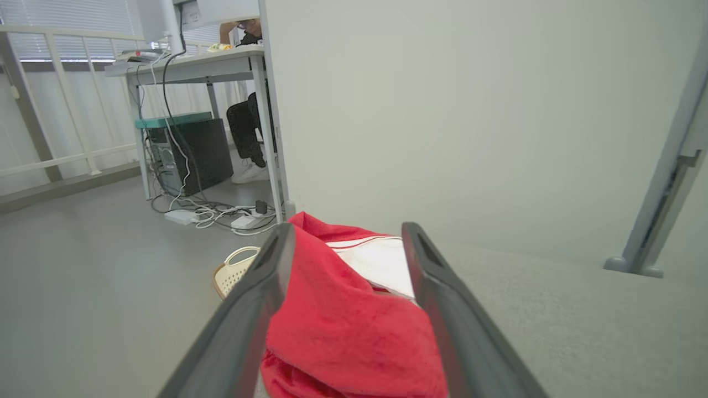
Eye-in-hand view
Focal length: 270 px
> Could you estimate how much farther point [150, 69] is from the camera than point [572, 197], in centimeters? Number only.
42
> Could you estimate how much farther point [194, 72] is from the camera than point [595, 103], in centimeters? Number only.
46
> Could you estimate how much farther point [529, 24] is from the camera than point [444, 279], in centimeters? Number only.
46
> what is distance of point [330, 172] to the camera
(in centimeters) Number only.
85
